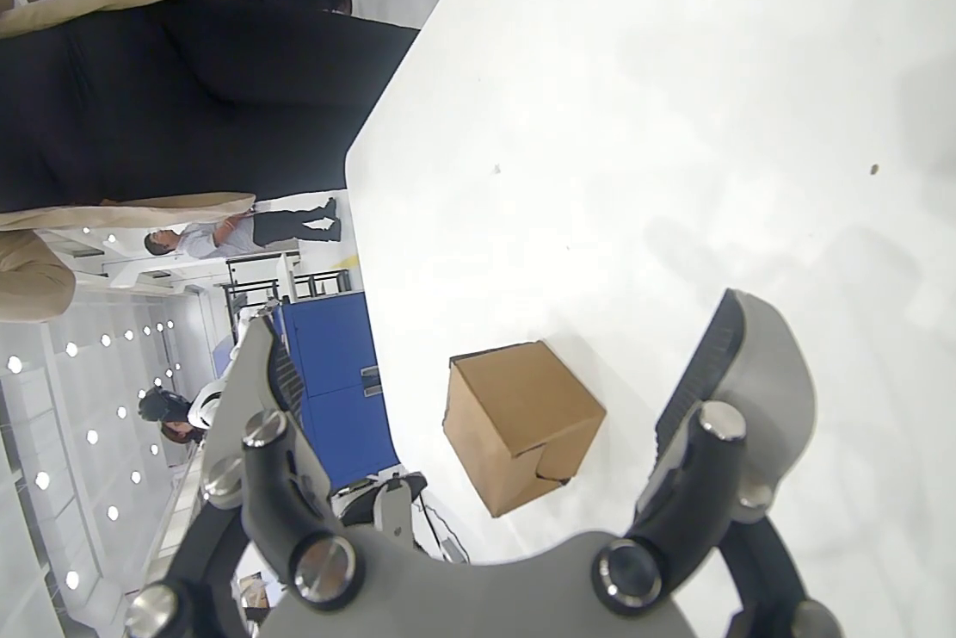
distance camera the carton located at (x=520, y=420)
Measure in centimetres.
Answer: 26.4 centimetres
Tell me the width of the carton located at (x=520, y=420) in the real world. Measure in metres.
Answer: 0.106 metres
